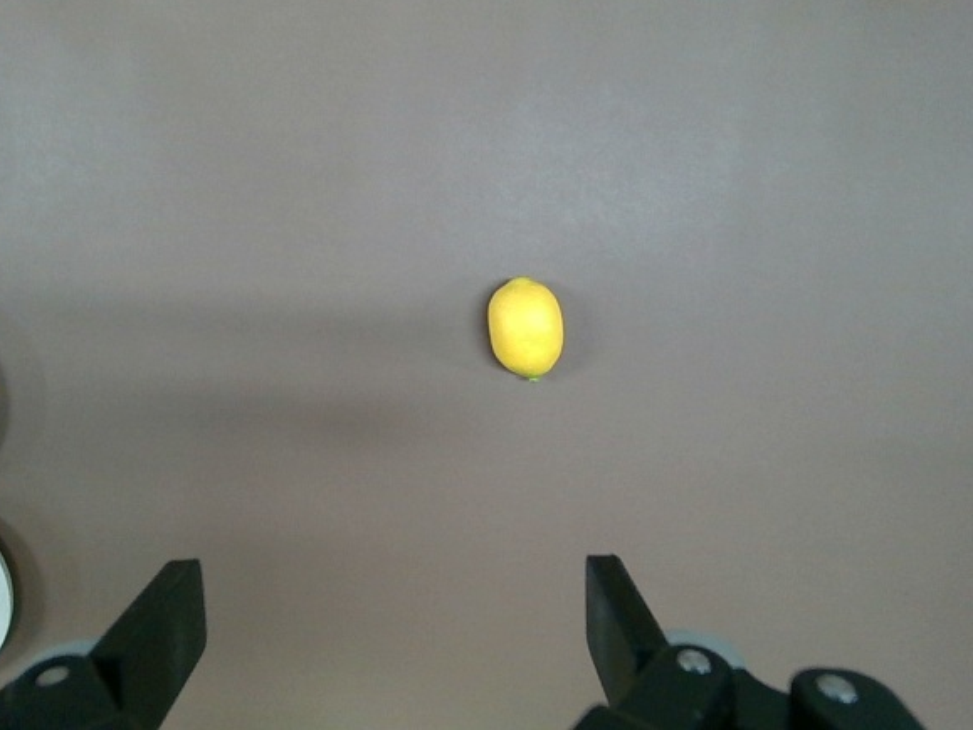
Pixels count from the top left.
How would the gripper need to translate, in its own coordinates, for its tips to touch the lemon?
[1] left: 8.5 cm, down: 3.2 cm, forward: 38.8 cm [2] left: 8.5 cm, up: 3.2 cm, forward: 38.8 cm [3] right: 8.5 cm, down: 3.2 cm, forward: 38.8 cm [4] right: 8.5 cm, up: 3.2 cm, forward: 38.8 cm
4
